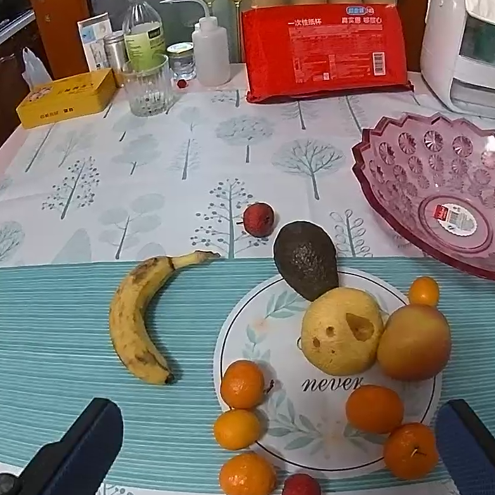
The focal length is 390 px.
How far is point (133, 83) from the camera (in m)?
0.53
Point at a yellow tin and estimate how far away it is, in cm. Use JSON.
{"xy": [66, 99], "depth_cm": 56.5}
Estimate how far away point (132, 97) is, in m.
0.55
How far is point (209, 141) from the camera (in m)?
0.52
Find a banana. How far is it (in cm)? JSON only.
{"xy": [137, 317], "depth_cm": 33.4}
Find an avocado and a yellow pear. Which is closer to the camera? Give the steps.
Avocado: pixel (307, 258), depth ≈ 34.3 cm
Yellow pear: pixel (341, 331), depth ≈ 29.1 cm
Comparison: 29.1 < 34.3
Closer to the camera: yellow pear
